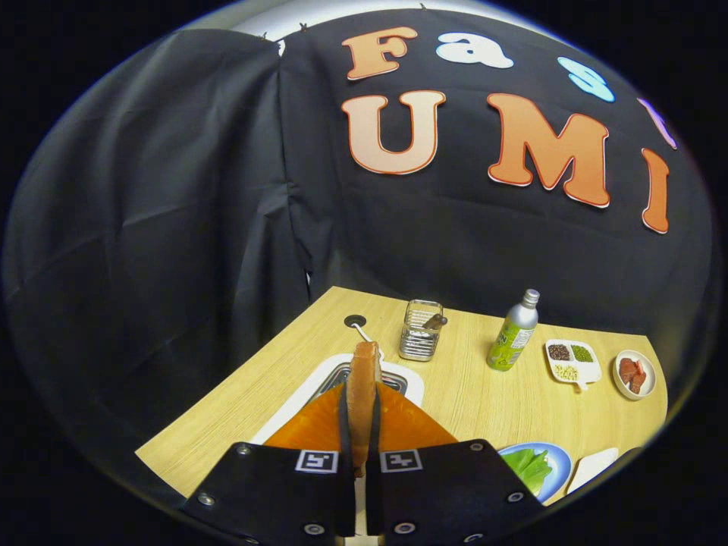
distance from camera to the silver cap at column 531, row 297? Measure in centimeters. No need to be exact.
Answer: 35
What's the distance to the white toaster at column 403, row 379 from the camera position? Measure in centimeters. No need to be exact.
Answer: 22
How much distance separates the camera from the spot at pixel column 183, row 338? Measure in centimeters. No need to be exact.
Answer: 55
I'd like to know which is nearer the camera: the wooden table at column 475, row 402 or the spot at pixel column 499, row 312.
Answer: wooden table at column 475, row 402
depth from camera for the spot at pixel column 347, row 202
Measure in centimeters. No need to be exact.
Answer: 82
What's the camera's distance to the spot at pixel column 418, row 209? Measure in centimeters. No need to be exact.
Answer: 69
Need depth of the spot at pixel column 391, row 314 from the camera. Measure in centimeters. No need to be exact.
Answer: 62
